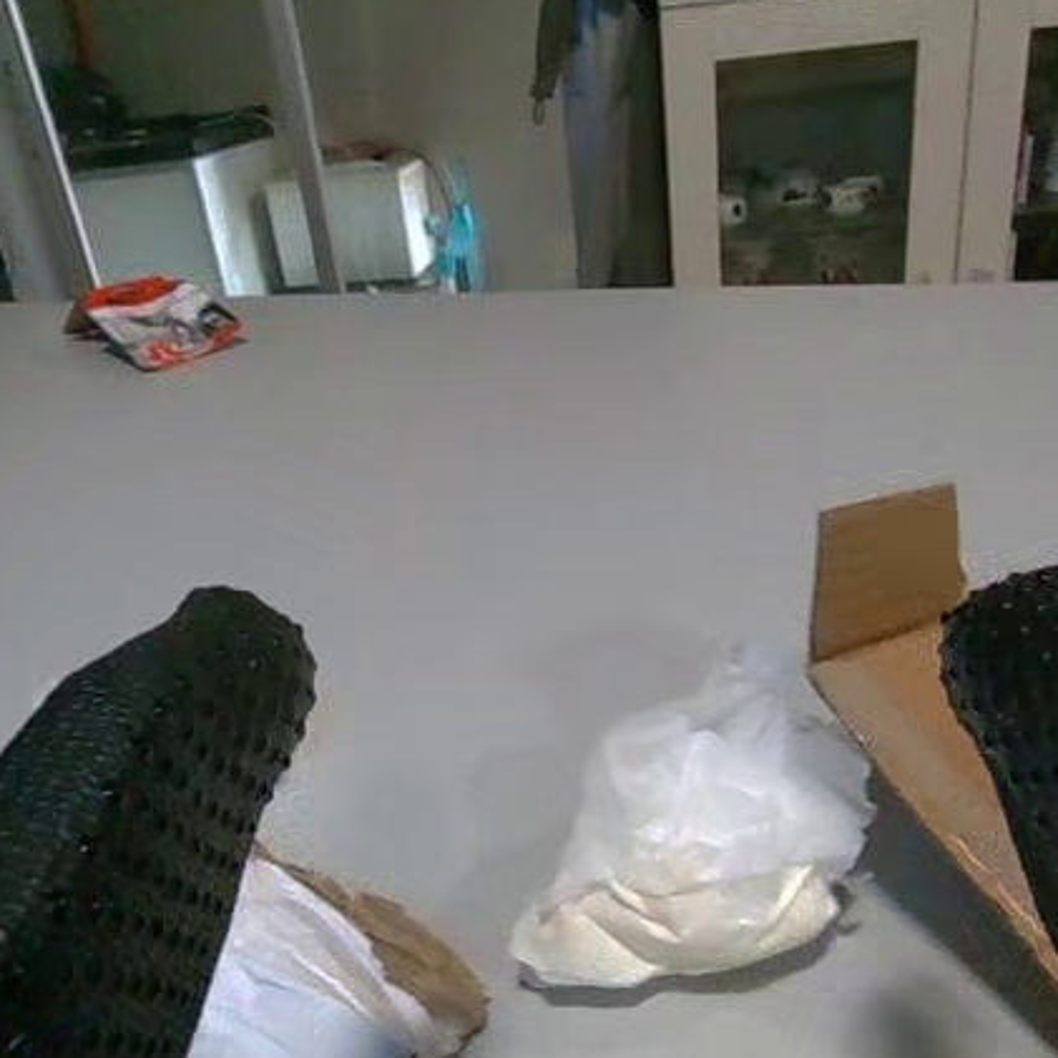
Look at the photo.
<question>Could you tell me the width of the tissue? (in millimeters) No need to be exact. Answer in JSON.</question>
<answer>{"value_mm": 47}</answer>
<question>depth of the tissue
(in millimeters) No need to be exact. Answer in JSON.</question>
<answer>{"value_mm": 169}</answer>
